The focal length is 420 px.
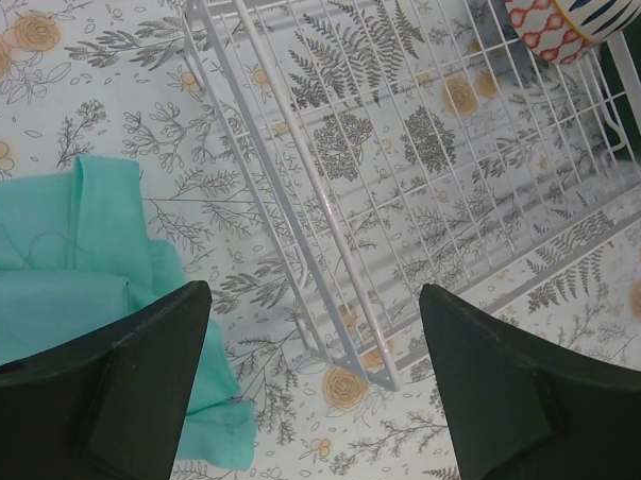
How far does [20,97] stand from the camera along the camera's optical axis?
0.283m

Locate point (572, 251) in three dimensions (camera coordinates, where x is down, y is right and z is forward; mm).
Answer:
(12, 266, 437)

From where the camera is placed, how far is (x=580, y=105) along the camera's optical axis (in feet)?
1.501

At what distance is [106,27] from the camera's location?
30.4 centimetres

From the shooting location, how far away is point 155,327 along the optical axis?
102 mm

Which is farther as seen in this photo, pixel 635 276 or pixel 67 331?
pixel 635 276

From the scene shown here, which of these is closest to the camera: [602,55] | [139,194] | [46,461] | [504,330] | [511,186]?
[46,461]

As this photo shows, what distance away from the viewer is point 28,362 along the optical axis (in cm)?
7.4

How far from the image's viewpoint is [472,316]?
109mm

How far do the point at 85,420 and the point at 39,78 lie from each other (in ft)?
0.992

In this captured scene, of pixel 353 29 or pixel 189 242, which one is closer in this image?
pixel 189 242

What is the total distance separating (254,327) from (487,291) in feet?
0.734

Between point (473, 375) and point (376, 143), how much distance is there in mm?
294

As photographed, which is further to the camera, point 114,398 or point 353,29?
point 353,29

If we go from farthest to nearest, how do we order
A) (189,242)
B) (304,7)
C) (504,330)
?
(304,7) > (189,242) > (504,330)

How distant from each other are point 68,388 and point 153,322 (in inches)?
1.39

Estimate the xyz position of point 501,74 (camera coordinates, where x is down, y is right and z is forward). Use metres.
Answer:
(-0.169, 0.184, 0.424)

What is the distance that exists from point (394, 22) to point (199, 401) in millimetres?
363

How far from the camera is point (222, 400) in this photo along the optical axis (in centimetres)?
28.3

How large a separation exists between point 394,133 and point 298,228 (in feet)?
0.630

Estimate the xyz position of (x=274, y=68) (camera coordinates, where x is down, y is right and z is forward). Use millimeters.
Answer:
(-142, -38, 345)

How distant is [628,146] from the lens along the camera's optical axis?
0.418m

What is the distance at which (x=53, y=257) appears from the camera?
0.856 ft
